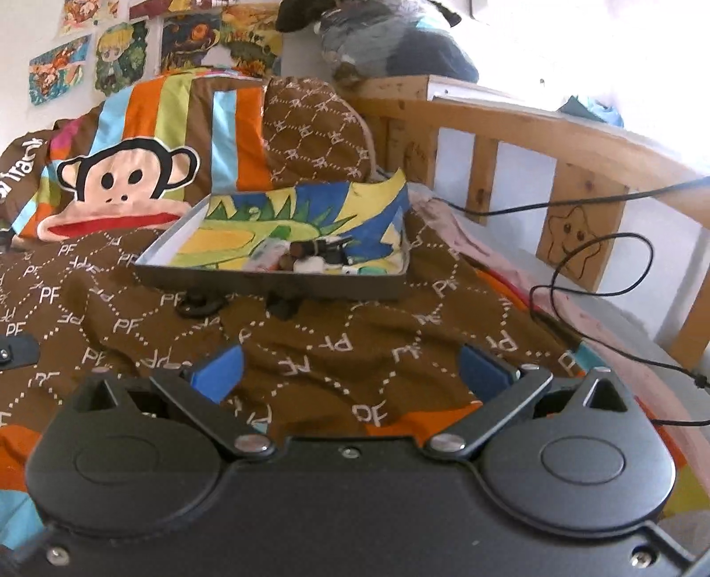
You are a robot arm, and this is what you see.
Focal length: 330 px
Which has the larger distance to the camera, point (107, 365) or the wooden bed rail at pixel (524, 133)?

the wooden bed rail at pixel (524, 133)

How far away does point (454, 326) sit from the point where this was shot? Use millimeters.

313 millimeters

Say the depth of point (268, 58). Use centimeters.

113.7 centimeters

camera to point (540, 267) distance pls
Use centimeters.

41.9 centimeters

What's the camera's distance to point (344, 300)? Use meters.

0.362 meters

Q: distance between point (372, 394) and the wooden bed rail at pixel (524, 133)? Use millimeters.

434 millimeters

